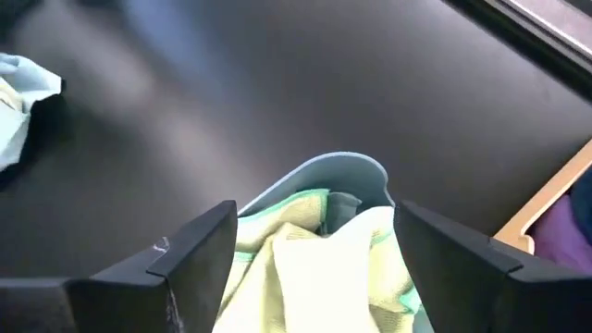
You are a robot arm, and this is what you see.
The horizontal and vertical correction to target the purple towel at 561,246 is 18.2 cm right and 7.3 cm down.
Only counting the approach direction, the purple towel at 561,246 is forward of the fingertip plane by 8.5 cm.
